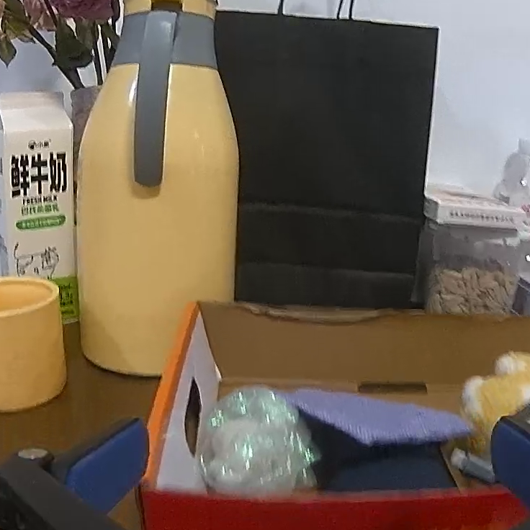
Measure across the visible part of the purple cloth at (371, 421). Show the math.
Real span ~ 9.2 cm
Opposite edges: (296, 407), (457, 437)
Apparent span = sqrt((457 - 296)**2 + (437 - 407)**2) = 164 px
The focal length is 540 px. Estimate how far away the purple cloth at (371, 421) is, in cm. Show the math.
Distance = focal length * real span / apparent span = 540 * 9.2 / 164 = 30.3 cm
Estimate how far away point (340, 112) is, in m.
0.524
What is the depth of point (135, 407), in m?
0.376
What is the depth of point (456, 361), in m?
0.439
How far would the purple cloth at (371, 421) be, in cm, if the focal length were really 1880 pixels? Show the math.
Distance = focal length * real span / apparent span = 1880 * 9.2 / 164 = 105.5 cm
